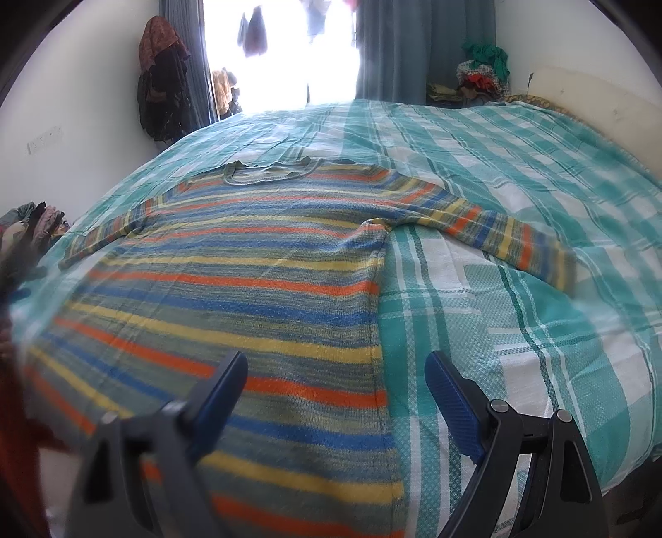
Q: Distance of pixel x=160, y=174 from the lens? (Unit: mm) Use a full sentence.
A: The camera sees pixel x=160, y=174 at a depth of 526 millimeters.
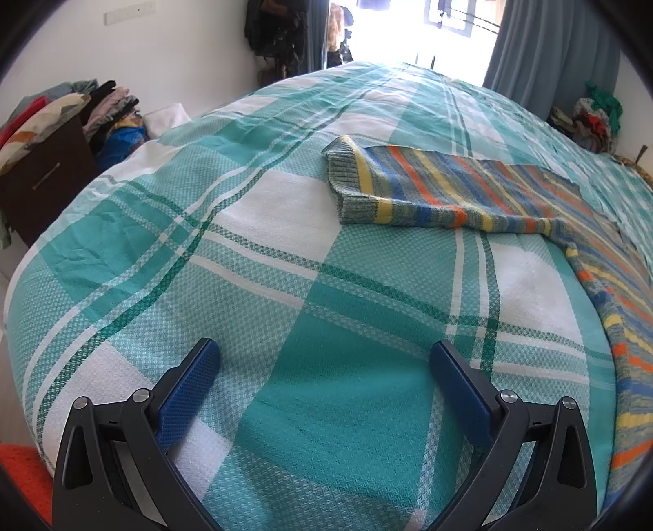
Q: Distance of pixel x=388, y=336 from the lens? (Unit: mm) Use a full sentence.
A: The camera sees pixel x=388, y=336 at a depth of 96 millimeters.
